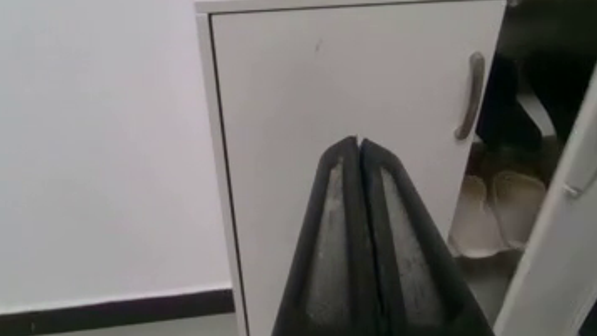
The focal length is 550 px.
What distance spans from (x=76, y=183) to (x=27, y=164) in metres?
0.072

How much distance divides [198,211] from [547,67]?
0.582m

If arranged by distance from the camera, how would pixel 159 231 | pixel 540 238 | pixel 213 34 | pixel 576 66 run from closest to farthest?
pixel 213 34 < pixel 540 238 < pixel 576 66 < pixel 159 231

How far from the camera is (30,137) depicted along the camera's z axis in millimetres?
797

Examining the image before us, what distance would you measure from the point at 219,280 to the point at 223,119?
2.103 ft

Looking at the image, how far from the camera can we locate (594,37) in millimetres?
723

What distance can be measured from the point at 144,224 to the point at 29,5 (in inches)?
15.56

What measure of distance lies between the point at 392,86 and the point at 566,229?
24.6 cm

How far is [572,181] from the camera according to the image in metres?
0.493

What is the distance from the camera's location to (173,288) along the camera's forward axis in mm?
1052

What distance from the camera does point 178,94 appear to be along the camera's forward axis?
2.570ft

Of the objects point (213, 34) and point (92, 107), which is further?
point (92, 107)

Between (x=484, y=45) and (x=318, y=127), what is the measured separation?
160 millimetres

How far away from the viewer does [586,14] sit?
736 millimetres

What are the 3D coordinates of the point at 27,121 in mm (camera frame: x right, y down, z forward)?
(-378, -65, 779)

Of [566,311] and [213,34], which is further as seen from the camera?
[566,311]

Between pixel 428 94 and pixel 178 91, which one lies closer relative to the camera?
pixel 428 94

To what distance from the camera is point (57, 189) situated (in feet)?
2.834

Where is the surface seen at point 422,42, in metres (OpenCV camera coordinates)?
(0.103, -0.105, 0.458)

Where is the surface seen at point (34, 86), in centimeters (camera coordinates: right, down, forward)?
(-35.3, -10.9, 74.7)

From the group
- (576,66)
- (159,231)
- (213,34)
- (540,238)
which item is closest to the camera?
(213,34)

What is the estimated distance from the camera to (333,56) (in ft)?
1.475

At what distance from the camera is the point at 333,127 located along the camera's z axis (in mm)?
497
